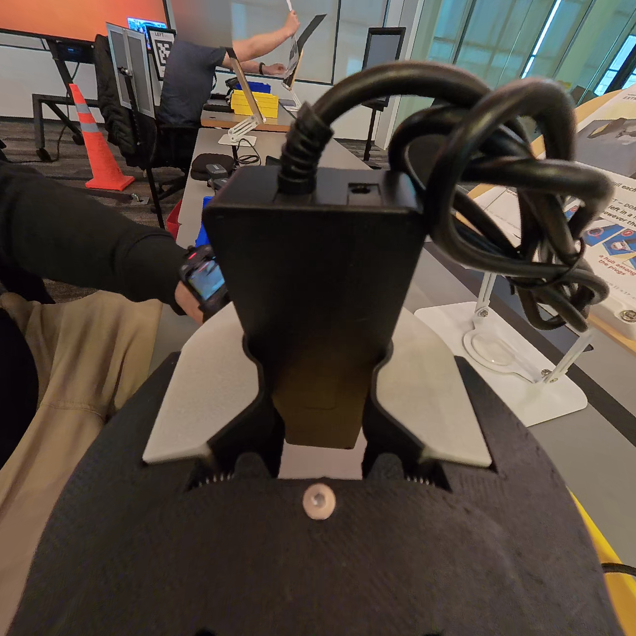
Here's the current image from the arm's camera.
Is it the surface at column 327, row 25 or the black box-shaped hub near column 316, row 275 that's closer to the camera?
The closer one is the black box-shaped hub near column 316, row 275.

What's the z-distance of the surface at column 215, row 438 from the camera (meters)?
Approximately 0.063 meters.

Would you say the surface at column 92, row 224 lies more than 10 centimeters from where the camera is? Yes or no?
yes

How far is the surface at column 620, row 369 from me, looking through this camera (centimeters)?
Its depth is about 42.7 centimeters.

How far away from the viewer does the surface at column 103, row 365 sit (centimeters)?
It's 35.7 centimeters away.

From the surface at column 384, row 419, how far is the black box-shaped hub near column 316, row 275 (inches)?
The distance is about 1.6 inches.

